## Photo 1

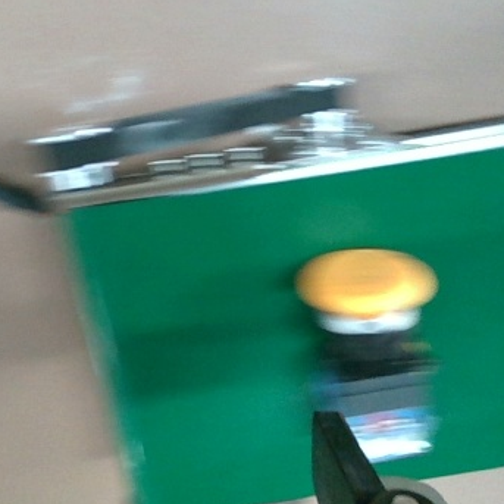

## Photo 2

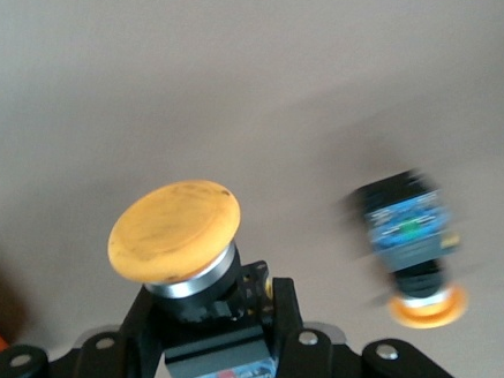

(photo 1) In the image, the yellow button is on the right.
